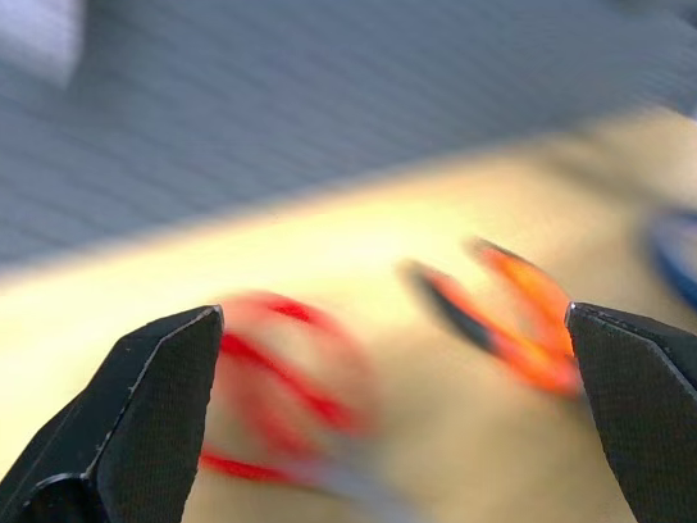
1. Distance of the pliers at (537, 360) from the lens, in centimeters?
I'd estimate 24.0 centimeters.
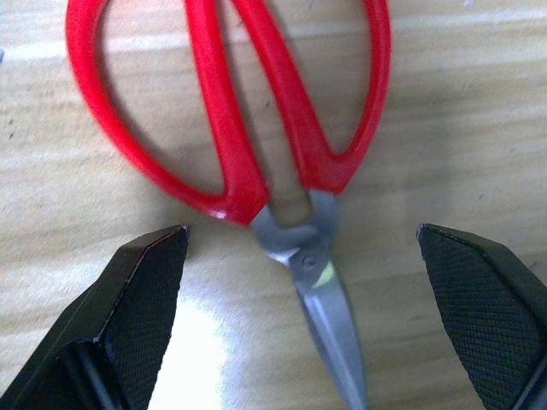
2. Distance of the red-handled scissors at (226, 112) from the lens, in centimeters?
I'd estimate 9.7 centimeters.
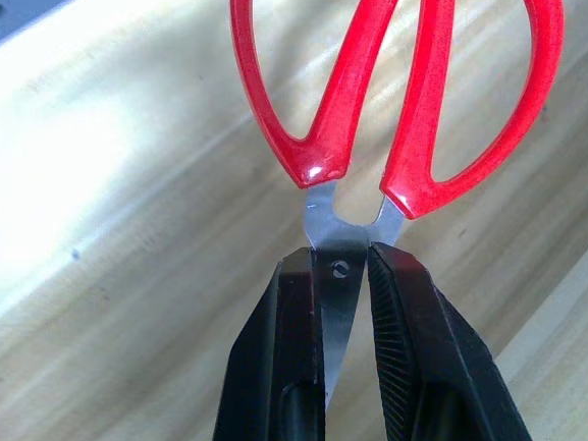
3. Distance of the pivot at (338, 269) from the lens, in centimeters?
I'd estimate 10.2 centimeters.
